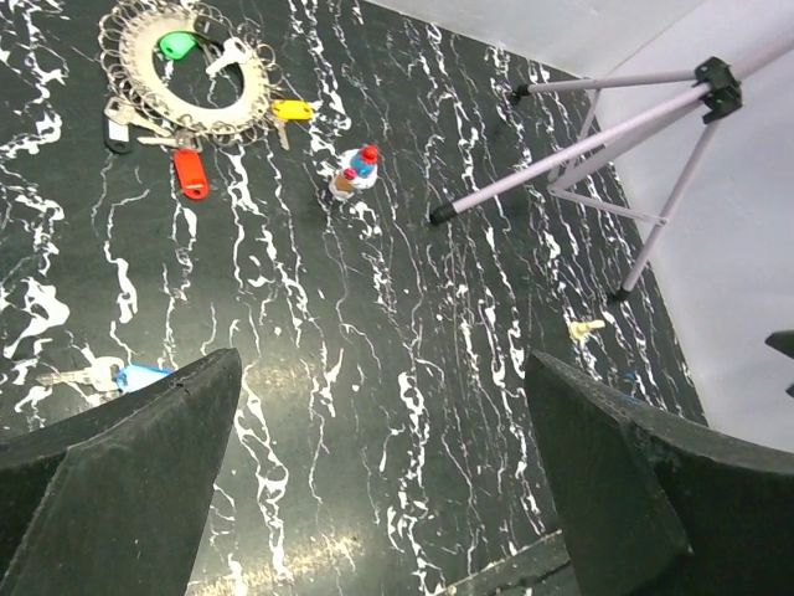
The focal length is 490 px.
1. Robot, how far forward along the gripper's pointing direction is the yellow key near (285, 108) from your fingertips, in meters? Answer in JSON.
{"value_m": 0.403}
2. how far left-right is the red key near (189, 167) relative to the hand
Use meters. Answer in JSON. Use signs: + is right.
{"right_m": -0.177}
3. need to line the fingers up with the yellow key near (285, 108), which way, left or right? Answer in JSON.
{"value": "left"}
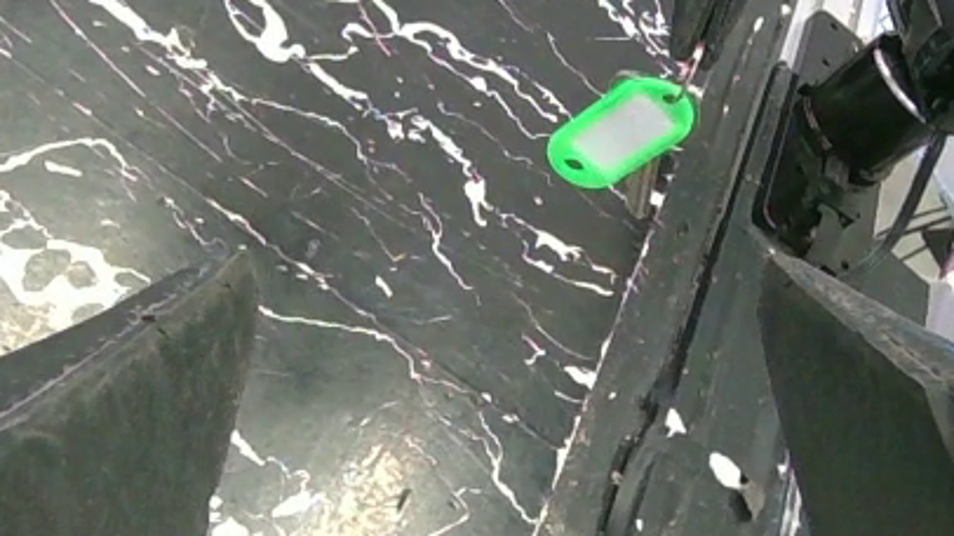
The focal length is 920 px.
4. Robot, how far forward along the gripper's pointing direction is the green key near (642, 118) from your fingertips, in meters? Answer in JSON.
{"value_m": 0.082}
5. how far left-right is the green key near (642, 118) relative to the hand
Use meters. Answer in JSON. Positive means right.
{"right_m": 0.034}
